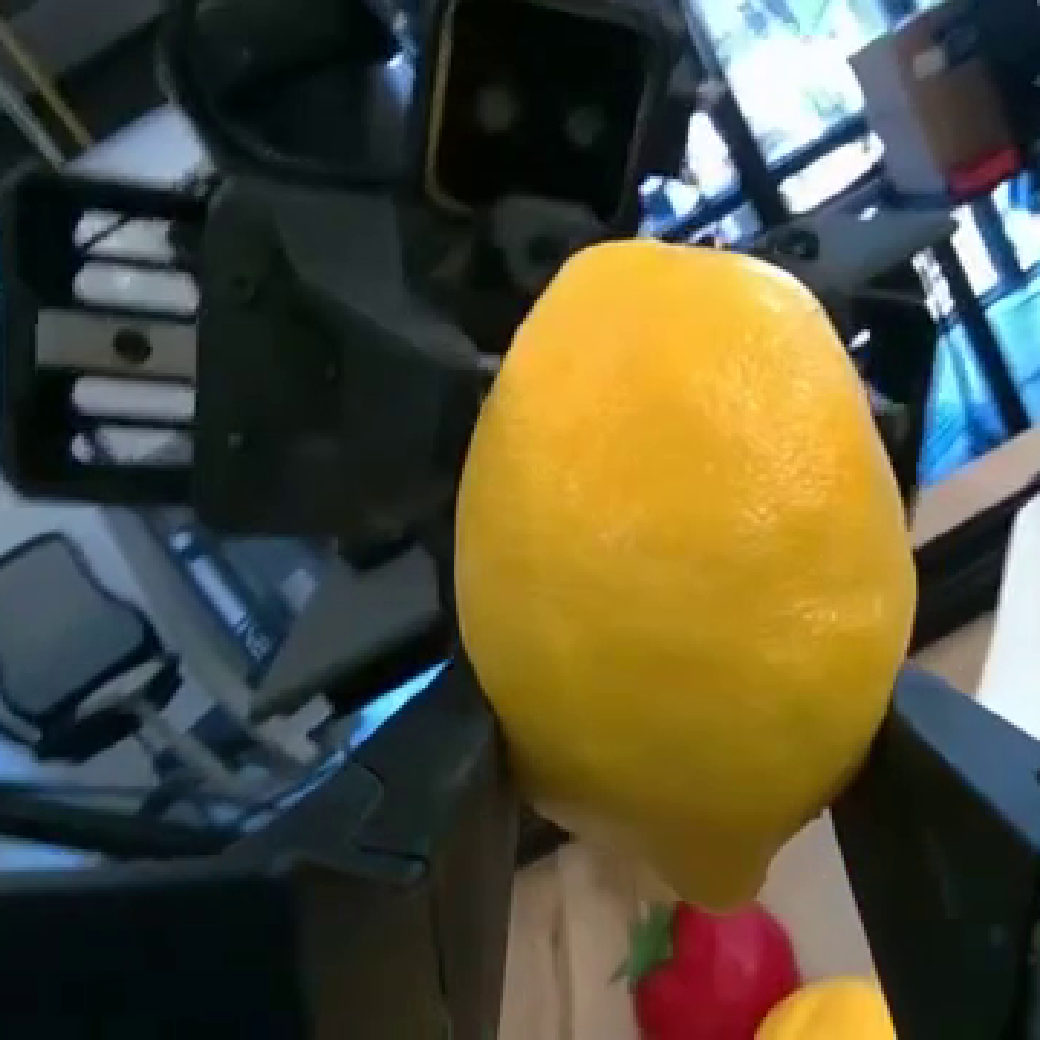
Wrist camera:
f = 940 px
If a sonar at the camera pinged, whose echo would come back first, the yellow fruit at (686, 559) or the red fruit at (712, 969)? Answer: The yellow fruit
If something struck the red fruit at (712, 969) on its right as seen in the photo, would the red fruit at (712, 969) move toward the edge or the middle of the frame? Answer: The middle
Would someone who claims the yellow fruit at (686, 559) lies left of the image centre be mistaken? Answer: Yes
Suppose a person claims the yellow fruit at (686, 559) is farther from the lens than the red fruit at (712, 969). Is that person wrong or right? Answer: Wrong
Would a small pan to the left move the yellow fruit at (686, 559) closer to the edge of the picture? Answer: Yes
